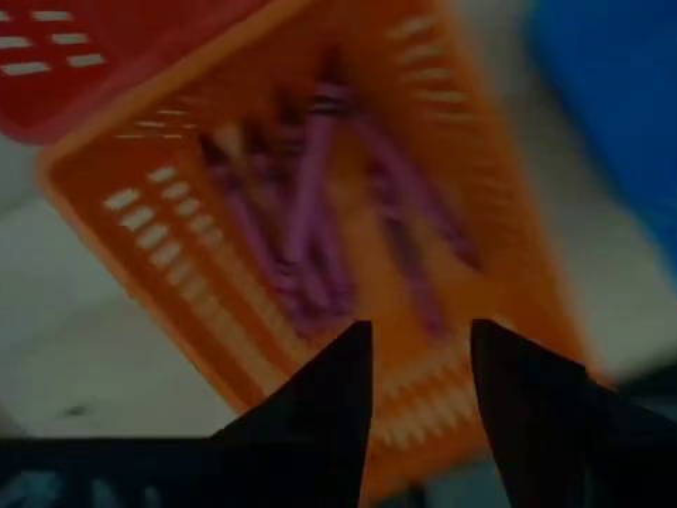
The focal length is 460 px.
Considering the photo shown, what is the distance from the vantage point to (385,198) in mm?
177

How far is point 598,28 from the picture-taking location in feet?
0.503

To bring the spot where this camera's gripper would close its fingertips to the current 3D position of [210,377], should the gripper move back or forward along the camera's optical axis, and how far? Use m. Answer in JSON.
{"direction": "forward", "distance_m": 0.045}

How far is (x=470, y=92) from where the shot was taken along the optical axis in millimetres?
110

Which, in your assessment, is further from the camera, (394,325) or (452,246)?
(394,325)

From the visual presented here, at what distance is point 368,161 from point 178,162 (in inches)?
2.69

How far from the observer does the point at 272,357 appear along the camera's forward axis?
0.181m

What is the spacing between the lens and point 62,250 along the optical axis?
196 mm

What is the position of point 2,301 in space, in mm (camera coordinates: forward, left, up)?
(206, 141, -20)

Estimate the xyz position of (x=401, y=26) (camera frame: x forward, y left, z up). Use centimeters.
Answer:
(12.7, -1.8, 6.4)

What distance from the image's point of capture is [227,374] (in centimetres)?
15.6

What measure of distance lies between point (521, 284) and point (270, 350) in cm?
9.8

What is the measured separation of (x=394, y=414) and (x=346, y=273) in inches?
2.46

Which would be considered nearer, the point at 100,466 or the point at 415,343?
the point at 100,466

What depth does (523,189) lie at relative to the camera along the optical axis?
0.119 metres

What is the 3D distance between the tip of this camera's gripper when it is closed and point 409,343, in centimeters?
9.6

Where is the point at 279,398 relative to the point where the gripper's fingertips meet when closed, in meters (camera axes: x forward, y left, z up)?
(-0.041, 0.030, -0.001)

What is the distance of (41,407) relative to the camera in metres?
0.229

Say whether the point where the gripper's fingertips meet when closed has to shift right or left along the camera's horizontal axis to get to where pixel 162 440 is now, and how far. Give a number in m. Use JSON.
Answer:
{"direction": "left", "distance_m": 0.035}

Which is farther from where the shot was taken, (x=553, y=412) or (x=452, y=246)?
(x=452, y=246)

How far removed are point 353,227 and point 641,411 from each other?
13.4cm

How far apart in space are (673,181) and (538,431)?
16.3 centimetres

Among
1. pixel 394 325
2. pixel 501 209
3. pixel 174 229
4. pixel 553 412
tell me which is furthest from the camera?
pixel 394 325

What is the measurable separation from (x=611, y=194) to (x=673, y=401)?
11.9 cm

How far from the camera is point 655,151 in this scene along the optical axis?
0.552 ft

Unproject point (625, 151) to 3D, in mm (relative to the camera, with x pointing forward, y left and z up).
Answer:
(169, -113, 41)

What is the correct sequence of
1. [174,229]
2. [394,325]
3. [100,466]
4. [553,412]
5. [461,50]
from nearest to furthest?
[100,466] → [553,412] → [461,50] → [174,229] → [394,325]
